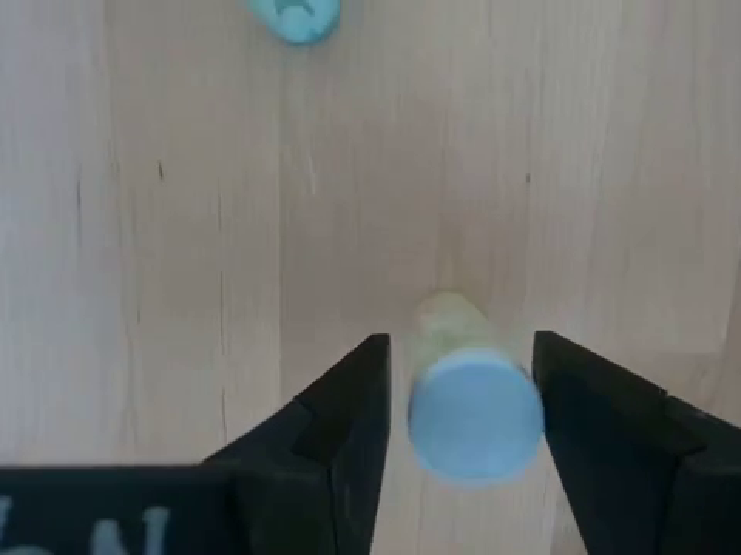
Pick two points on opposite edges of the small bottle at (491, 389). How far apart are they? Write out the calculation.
Physical size ≈ 2.2 cm
Endpoints: (412, 389), (536, 389)
Apparent size = 536 − 412 = 124 px
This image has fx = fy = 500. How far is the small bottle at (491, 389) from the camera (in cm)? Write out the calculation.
Depth = focal length × physical size ÷ apparent size = 500 × 2.2 ÷ 124 = 8.9 cm
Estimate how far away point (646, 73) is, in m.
0.140
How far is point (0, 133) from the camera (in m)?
0.139
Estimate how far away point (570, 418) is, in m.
0.087
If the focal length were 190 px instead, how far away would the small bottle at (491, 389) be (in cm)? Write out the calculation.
Depth = focal length × physical size ÷ apparent size = 190 × 2.2 ÷ 124 = 3.4 cm
